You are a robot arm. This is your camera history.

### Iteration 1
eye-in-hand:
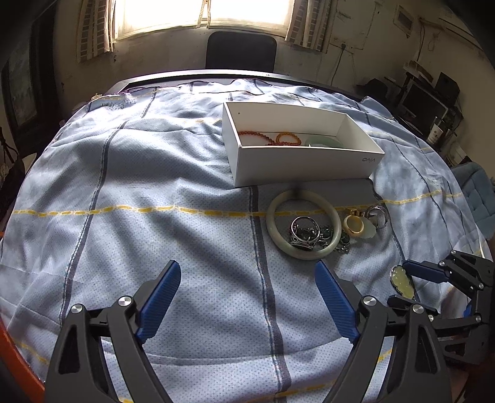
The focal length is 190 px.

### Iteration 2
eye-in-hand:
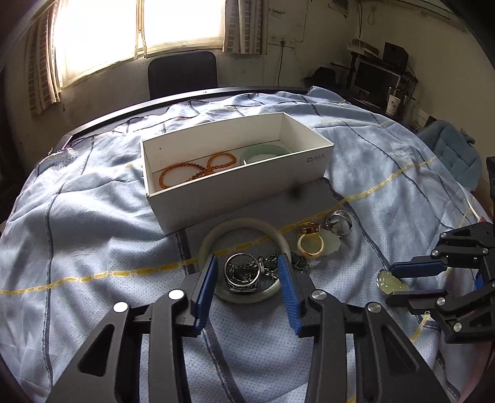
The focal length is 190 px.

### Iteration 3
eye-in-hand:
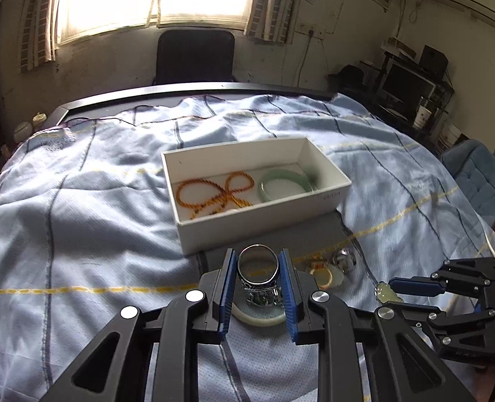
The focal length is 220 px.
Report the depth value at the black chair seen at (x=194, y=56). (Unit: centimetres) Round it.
About 96 cm.

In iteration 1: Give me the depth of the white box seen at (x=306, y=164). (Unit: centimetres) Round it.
Roughly 17 cm.

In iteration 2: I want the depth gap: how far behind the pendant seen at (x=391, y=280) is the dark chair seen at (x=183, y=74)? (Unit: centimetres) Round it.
Around 75 cm, I think.

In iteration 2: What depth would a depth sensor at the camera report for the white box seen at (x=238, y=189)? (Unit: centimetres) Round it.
16 cm from the camera.

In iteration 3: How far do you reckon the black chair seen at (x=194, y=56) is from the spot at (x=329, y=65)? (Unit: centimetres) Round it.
That's roughly 97 cm.

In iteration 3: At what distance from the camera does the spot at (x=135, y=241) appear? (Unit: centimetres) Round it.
18 cm, roughly.

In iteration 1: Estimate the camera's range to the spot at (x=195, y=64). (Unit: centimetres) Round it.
91 cm from the camera.

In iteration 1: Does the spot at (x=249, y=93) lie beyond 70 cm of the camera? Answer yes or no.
no

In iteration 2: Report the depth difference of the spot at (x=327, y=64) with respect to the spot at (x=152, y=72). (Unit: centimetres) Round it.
The spot at (x=327, y=64) sits 39 cm further back.

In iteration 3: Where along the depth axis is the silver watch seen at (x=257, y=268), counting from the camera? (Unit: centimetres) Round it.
Approximately 19 cm.

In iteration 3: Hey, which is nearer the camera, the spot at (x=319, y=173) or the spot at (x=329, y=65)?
Going with the spot at (x=319, y=173).

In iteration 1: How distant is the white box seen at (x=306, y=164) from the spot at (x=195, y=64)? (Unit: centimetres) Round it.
roughly 123 cm

